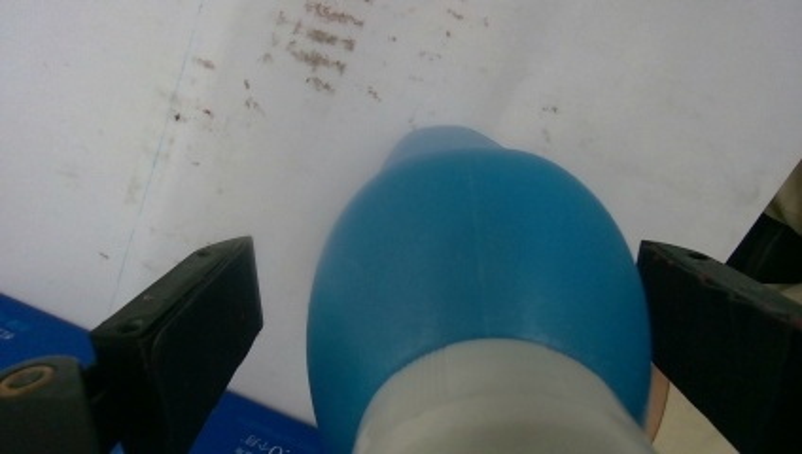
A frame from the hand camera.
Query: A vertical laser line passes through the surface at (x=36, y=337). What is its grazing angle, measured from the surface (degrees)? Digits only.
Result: 6
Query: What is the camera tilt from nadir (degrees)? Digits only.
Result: 13
